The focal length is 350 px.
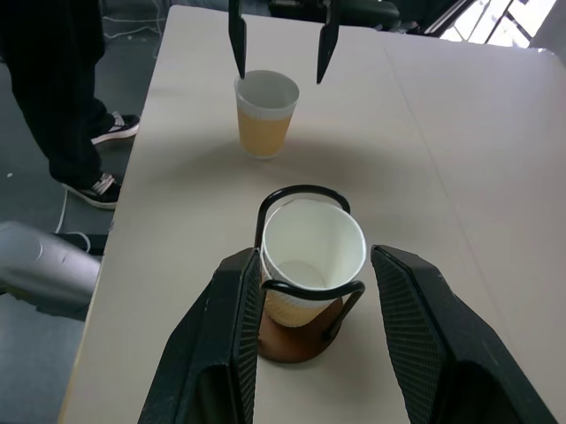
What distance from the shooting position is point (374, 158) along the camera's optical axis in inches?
18.18

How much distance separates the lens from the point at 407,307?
7.6 centimetres

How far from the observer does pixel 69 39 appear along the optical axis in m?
0.889

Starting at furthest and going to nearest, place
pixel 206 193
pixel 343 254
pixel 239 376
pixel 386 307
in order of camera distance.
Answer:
pixel 206 193 → pixel 343 254 → pixel 386 307 → pixel 239 376

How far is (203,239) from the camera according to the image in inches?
13.95

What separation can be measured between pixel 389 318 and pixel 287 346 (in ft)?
0.730

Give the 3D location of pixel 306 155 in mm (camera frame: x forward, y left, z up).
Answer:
(444, -35, 70)

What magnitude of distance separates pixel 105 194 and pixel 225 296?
1.288 meters

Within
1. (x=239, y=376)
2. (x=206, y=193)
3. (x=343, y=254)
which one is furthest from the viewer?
(x=206, y=193)

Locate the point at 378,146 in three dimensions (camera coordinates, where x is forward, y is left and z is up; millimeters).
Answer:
(478, -138, 89)

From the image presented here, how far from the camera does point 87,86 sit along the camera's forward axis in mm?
1044

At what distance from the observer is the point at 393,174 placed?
0.450 meters

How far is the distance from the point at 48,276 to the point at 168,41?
0.392 meters

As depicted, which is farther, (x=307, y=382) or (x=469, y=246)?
(x=469, y=246)

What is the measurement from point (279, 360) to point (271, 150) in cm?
24.2

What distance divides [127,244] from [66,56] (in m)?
0.827

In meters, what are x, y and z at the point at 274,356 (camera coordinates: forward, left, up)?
(0.287, 0.003, -0.120)

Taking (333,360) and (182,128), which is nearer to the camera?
(333,360)

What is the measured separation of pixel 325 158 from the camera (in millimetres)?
446

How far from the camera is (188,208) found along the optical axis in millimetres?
374

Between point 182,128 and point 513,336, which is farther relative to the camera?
point 182,128

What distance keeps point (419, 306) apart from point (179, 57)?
1.835 feet

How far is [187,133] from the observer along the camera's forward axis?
0.440 m
